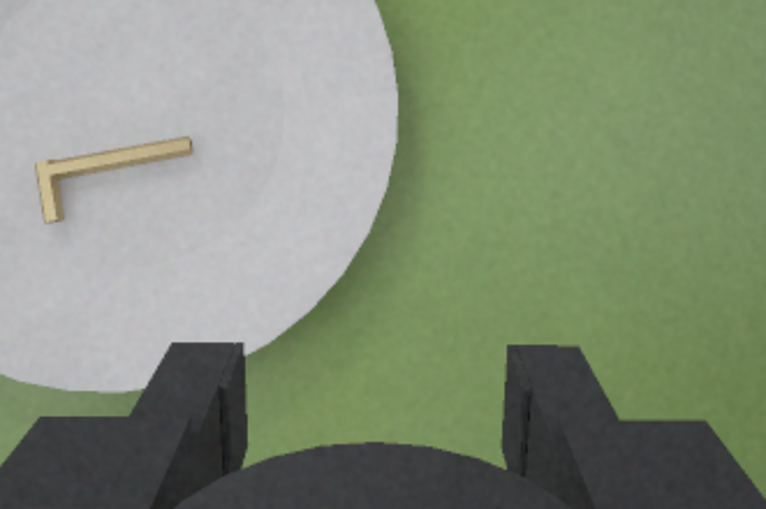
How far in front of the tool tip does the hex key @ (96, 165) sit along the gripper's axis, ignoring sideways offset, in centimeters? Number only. 21.7
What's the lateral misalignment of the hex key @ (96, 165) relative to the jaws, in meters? left: 0.134
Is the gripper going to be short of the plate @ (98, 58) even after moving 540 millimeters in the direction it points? no
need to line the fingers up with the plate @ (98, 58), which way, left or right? left
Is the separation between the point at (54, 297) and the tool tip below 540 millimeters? yes
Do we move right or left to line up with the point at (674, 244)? right
